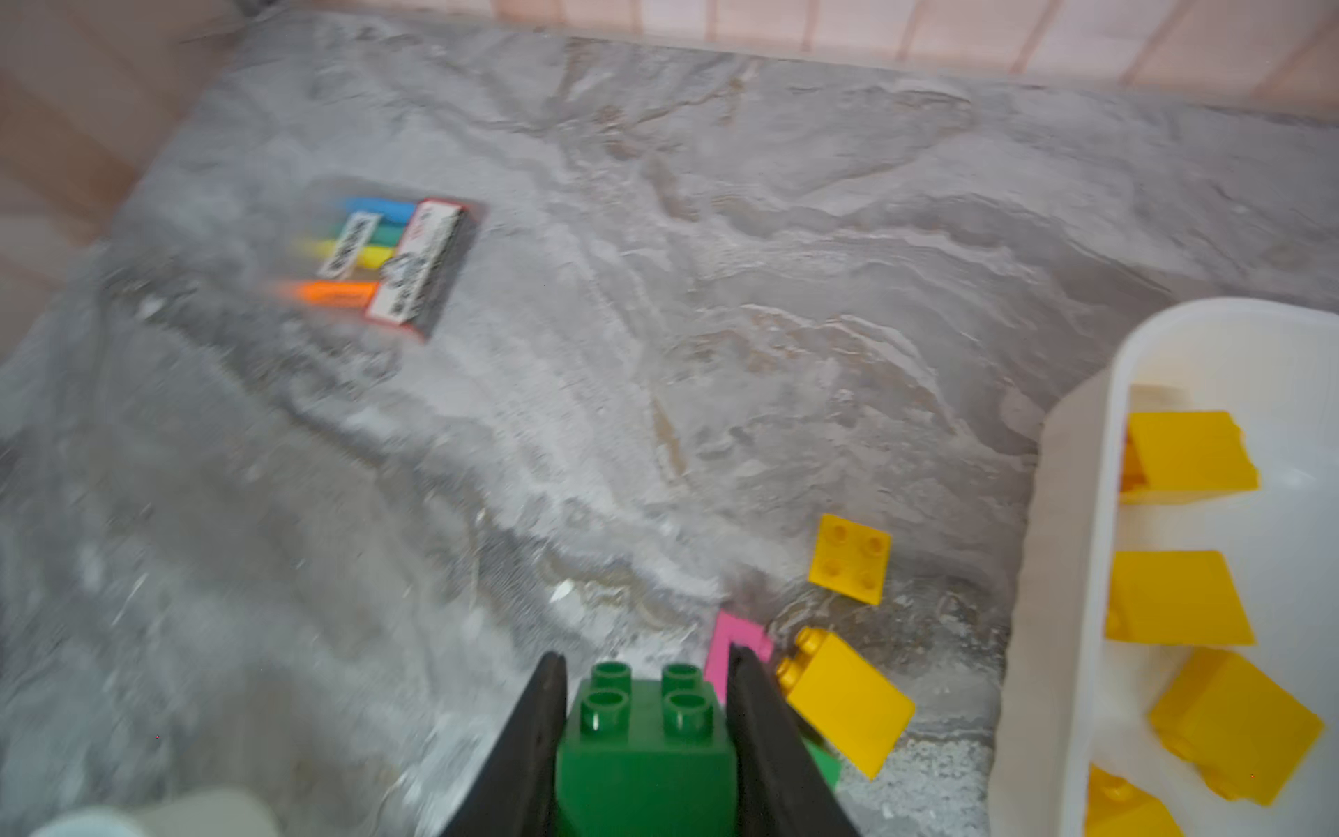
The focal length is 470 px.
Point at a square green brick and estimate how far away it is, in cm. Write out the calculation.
Location: (644, 748)
Opposite edges: (558, 749), (734, 749)
Span in pixels = 734 - 558 = 176 px
Real span ≈ 2.7 cm
Depth = focal length · real span / span in pixels = 470 · 2.7 / 176 = 7.2 cm
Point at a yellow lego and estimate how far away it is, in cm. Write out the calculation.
Location: (839, 692)
Opposite edges: (815, 728), (871, 666)
Span in pixels = √((871 - 815)² + (728 - 666)²) = 84 px
Real span ≈ 3.2 cm
Depth = focal length · real span / span in pixels = 470 · 3.2 / 84 = 17.9 cm
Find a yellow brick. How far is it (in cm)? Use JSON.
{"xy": [1174, 602], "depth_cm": 17.9}
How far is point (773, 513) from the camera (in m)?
0.242
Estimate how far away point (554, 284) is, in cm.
30.8
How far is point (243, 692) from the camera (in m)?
0.255
